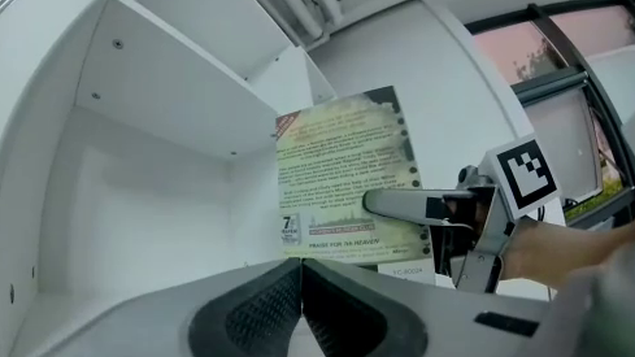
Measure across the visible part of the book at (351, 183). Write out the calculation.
True span ≈ 17.0 cm
Edges: (278, 198), (419, 170)
Apparent span = √((419 − 278)² + (198 − 170)²) = 144 px
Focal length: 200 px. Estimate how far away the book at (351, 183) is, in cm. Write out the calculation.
Depth = focal length × true span ÷ apparent span = 200 × 17.0 ÷ 144 = 23.6 cm
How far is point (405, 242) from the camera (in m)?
0.180
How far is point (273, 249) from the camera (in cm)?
38.8
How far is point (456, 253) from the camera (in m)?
0.152
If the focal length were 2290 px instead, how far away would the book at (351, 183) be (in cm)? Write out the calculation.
Depth = focal length × true span ÷ apparent span = 2290 × 17.0 ÷ 144 = 270.3 cm
